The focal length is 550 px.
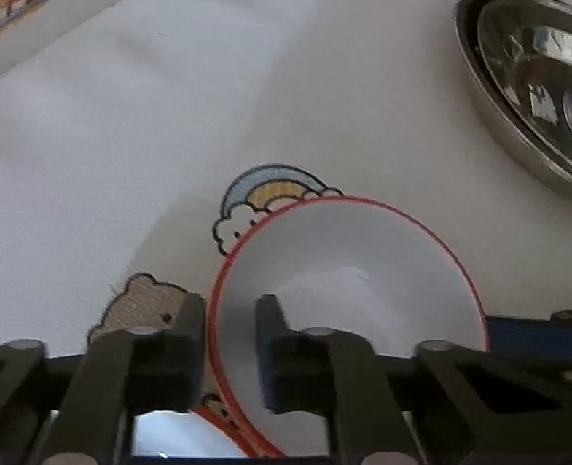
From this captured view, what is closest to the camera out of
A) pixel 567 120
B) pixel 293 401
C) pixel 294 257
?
pixel 293 401

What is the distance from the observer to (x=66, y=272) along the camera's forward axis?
178mm

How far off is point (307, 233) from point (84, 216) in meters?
0.082

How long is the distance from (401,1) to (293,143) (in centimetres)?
14.7

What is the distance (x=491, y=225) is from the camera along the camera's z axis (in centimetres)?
23.5

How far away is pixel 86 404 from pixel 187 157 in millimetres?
152

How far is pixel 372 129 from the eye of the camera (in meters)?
0.247

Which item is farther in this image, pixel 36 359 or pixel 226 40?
pixel 226 40

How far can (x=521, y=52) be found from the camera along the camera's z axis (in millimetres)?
287

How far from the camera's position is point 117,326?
174 mm

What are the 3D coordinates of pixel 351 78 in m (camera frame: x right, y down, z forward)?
(0.033, -0.076, 0.262)

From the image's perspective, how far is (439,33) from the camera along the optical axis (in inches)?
11.86

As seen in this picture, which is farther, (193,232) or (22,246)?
(193,232)

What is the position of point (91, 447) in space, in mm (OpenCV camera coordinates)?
(-24, 28, 62)

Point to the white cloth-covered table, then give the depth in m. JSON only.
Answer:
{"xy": [79, 129], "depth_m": 0.209}

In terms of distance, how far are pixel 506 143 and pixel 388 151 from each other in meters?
0.065

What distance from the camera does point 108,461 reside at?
60 millimetres

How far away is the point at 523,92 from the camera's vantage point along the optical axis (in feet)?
0.907
